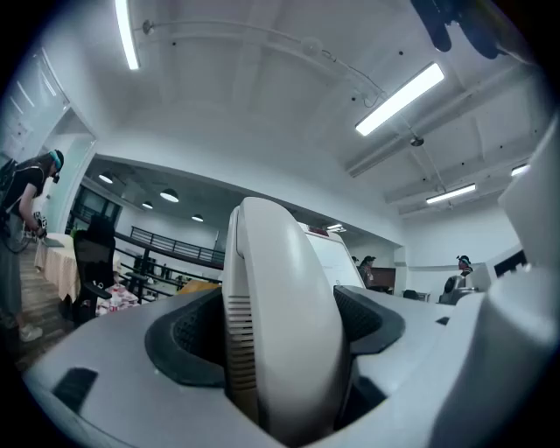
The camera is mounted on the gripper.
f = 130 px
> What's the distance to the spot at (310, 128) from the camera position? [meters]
The camera's distance to the spot at (310, 128) comes out to 2.22 m.
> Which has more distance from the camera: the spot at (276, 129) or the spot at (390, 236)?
Of the spot at (390, 236) and the spot at (276, 129), the more remote from the camera is the spot at (390, 236).
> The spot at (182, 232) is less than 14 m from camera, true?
yes
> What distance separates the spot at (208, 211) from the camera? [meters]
The photo places the spot at (208, 211) at a depth of 6.63 m.
